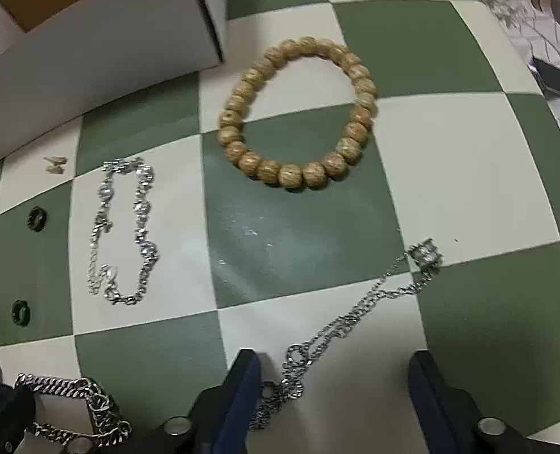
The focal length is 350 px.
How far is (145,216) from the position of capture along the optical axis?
15.0 centimetres

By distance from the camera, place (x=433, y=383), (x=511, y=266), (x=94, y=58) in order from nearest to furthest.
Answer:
(x=433, y=383)
(x=511, y=266)
(x=94, y=58)

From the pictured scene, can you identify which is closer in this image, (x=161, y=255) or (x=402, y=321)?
(x=402, y=321)

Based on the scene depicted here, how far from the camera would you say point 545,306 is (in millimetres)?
113

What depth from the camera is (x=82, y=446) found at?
0.213 feet

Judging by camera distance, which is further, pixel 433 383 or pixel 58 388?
pixel 58 388

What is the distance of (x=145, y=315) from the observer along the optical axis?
0.449 ft

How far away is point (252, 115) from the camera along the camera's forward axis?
0.513 feet

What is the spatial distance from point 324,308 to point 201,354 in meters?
0.052

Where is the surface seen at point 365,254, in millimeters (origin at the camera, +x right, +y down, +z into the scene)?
(33, 10, 131)

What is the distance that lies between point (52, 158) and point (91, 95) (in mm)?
42

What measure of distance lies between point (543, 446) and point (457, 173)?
112 mm

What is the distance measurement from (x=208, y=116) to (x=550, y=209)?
165 mm

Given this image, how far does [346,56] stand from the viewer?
152mm

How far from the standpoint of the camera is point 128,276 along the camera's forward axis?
0.143m

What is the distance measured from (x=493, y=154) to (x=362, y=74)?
0.070 metres

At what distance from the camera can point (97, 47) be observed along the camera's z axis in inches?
5.35

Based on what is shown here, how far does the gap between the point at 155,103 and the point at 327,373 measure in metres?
0.155

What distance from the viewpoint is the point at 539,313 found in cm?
11.2

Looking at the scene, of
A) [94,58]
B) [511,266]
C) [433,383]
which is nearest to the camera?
[433,383]

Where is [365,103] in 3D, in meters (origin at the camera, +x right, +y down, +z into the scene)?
(0.035, -0.054, 0.142)

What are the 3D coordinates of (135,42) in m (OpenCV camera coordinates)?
(-0.072, -0.089, 0.141)
